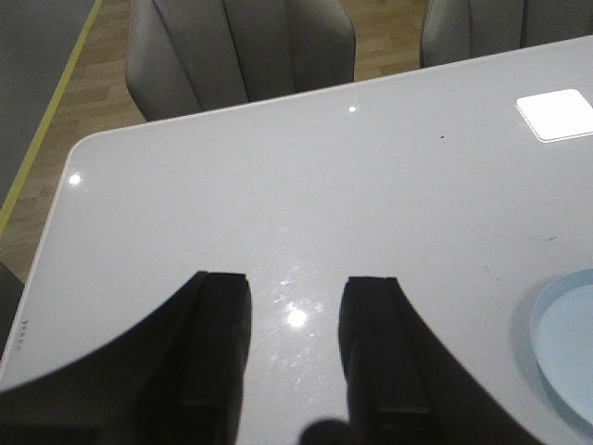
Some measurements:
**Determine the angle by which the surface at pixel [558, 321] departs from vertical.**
about 88 degrees

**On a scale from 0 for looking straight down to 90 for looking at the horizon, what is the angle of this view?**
about 40 degrees

